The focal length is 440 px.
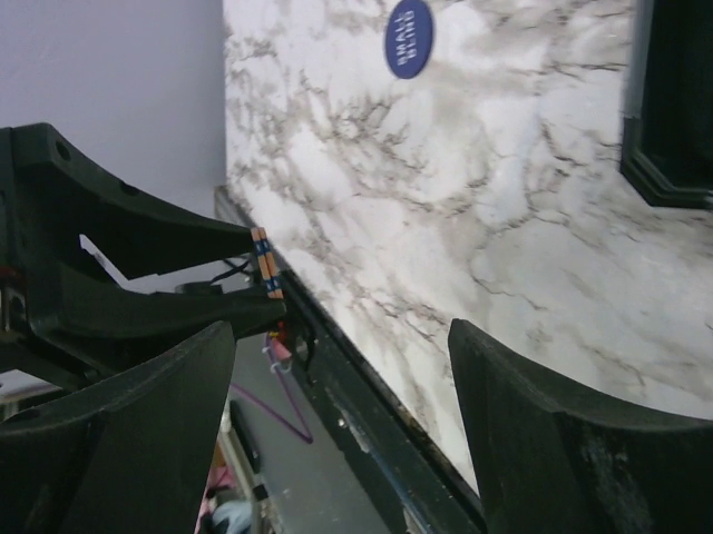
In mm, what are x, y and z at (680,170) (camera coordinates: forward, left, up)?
(128, -95, 29)

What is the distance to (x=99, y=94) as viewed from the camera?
60.4 centimetres

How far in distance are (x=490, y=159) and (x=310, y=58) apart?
0.768ft

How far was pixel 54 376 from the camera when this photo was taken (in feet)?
0.55

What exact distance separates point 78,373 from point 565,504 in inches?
7.09

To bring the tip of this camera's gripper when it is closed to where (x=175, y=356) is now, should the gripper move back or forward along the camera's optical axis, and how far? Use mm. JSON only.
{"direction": "back", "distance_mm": 43}

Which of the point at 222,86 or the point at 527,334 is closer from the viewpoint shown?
the point at 527,334

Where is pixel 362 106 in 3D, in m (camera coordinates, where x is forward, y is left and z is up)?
(0.341, -0.002, 0.128)

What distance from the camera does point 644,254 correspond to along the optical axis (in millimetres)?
185

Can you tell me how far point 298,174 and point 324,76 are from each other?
114mm

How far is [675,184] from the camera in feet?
0.42

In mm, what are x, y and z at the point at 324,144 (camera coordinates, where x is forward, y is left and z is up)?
(403, 32, 116)

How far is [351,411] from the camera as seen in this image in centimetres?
45.9

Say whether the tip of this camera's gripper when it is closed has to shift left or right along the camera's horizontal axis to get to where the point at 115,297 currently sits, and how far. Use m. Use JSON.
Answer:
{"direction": "left", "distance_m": 0.082}

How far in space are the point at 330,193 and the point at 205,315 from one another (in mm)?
244

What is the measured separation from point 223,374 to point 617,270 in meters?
0.17

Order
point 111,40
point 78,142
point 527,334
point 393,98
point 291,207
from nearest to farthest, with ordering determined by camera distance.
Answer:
point 527,334 → point 393,98 → point 291,207 → point 111,40 → point 78,142

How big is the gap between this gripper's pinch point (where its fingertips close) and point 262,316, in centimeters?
8.6

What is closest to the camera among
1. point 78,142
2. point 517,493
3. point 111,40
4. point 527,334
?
point 517,493

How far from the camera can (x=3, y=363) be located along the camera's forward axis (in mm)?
148

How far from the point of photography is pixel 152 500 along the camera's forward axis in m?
0.09

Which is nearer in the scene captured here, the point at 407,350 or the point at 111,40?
the point at 407,350

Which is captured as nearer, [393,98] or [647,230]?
[647,230]

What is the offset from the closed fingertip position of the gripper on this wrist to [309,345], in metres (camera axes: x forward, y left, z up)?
(0.366, 0.053, -0.070)

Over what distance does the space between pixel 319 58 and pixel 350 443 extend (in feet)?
1.26

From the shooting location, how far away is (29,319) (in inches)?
5.38

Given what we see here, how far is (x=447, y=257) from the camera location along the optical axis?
0.954 ft
